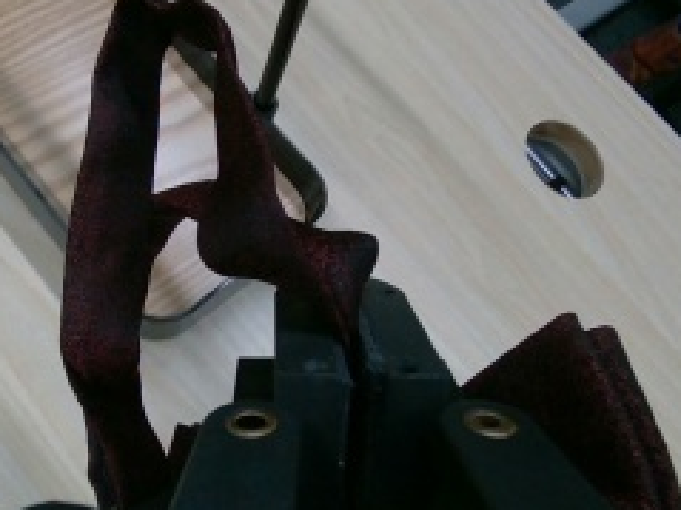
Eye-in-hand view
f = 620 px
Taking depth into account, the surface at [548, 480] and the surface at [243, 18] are 30.5 centimeters apart.
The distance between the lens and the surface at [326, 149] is 30.7 centimeters.
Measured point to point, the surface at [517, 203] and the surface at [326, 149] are 10.5 centimeters apart.
